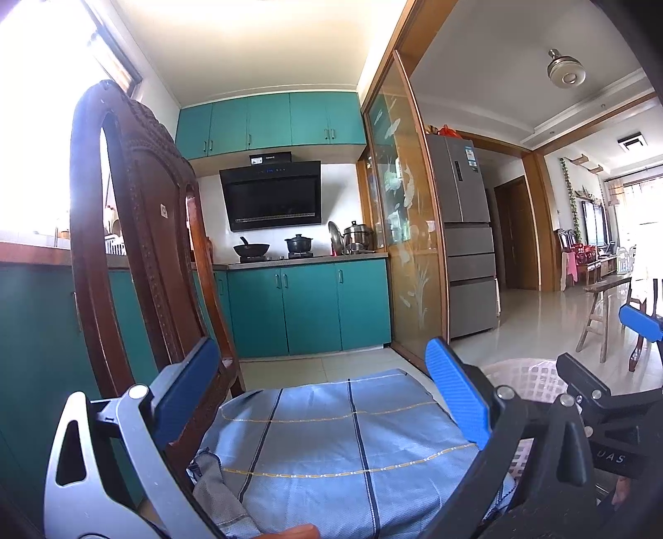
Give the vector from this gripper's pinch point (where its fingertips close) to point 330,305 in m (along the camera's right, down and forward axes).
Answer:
(0.065, 0.262, 1.812)

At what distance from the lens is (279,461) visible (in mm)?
297

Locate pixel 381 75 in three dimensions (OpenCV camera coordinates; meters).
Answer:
(0.458, -1.465, 1.507)

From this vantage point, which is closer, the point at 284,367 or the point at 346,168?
the point at 284,367

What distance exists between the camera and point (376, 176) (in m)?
2.058

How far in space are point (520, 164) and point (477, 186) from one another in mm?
2728

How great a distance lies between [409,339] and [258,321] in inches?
44.34

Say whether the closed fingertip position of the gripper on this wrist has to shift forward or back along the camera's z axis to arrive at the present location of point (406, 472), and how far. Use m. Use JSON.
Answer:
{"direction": "forward", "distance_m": 0.108}

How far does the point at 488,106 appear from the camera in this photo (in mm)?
2196

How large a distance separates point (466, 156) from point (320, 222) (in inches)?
61.57

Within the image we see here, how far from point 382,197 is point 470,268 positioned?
3.195 feet

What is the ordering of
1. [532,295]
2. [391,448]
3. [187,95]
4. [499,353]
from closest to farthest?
[391,448]
[499,353]
[187,95]
[532,295]

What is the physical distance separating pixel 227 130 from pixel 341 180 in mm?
1251

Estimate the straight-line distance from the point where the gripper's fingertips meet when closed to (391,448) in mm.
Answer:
307

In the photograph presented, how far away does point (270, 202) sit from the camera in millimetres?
2250

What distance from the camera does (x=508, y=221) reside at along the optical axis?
3848 mm

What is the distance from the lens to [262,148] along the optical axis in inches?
79.47

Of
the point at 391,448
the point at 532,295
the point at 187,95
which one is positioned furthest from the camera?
the point at 532,295

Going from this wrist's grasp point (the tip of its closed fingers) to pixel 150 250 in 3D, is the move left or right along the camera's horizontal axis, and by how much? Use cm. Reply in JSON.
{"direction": "left", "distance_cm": 24.3}

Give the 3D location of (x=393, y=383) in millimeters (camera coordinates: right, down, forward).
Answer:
(163, 265, 521)

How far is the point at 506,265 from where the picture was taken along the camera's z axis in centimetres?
399.5

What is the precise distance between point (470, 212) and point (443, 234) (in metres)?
1.054

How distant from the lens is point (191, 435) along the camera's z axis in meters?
0.247

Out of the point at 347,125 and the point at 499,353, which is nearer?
the point at 499,353

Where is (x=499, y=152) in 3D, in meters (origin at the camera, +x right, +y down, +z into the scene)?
(2.925, -1.878, 3.112)

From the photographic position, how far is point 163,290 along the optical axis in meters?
0.314
